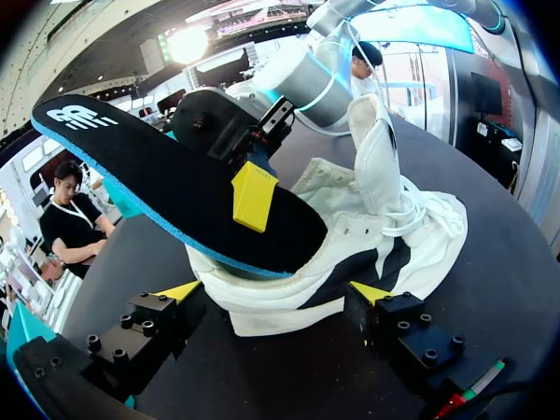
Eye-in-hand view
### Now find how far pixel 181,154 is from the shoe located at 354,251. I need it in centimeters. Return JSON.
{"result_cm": 12.3}

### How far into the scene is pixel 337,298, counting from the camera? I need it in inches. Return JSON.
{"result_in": 5.3}

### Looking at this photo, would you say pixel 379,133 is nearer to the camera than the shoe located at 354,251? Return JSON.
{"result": true}

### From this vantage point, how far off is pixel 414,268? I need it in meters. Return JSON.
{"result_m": 0.128}

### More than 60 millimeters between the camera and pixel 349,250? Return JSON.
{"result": true}

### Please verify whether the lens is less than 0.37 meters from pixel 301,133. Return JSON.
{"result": false}

